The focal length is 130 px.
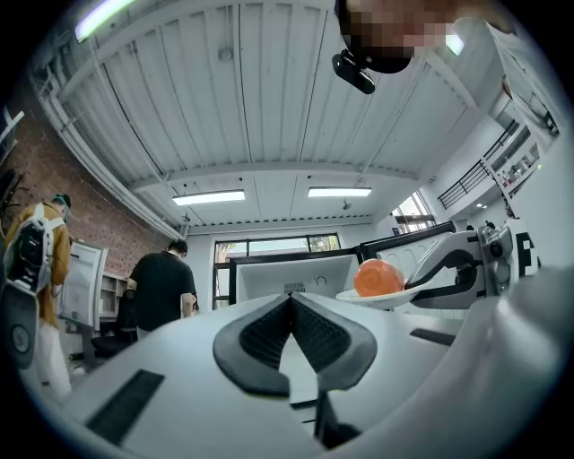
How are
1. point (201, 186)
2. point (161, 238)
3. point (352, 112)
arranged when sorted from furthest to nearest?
point (161, 238) > point (201, 186) > point (352, 112)

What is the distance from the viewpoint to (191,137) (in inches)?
50.88

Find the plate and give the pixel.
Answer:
[377, 300]

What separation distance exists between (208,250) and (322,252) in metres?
3.513

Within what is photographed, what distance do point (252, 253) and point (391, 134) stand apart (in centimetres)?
376.7

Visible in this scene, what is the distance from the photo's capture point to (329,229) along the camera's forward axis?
3.893 meters

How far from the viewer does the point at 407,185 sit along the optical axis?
2.429 metres

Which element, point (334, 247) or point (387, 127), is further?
point (334, 247)

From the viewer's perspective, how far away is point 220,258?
3279 mm

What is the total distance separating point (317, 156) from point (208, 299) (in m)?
3.682

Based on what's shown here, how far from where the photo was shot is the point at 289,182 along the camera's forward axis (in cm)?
229.0

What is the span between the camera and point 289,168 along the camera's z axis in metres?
1.820

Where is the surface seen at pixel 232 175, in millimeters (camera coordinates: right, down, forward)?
(-777, -746, 1749)

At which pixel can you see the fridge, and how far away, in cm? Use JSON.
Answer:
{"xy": [287, 279], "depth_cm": 54.6}

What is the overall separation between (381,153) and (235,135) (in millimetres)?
2212

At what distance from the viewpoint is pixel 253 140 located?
1.521 meters

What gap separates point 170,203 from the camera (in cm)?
222.2

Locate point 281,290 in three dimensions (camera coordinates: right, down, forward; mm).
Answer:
(-29, 257, 525)

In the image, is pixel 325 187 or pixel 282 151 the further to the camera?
pixel 325 187
